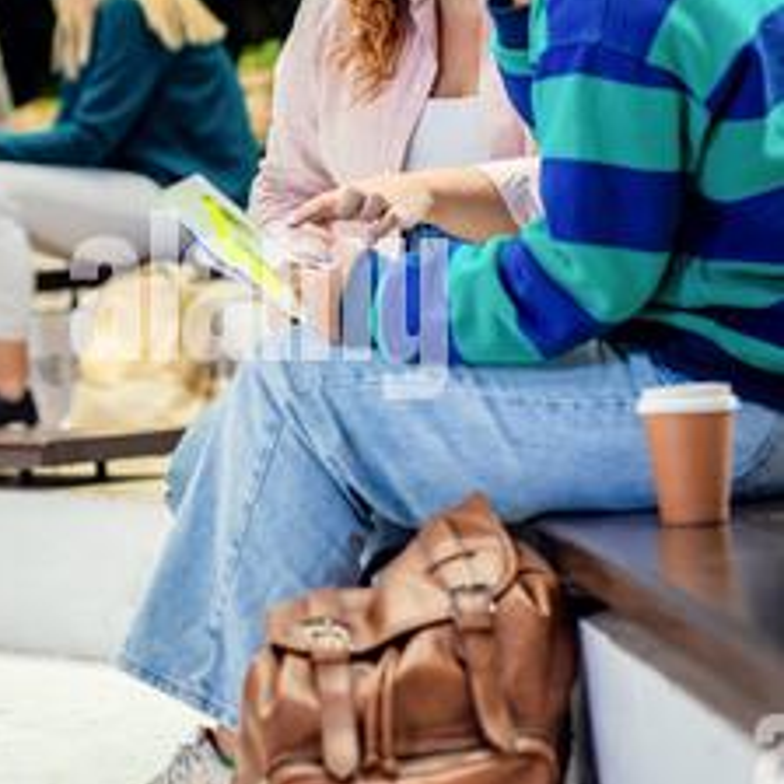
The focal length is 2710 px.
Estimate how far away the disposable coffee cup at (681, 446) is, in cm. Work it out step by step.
Opposite edges: (687, 383), (687, 528)
Actual span ~ 13.0 cm
Span in the image = 528 - 383 = 145 px
Distance from the camera = focal length * actual span / span in the image = 2710 * 13.0 / 145 = 243.0 cm
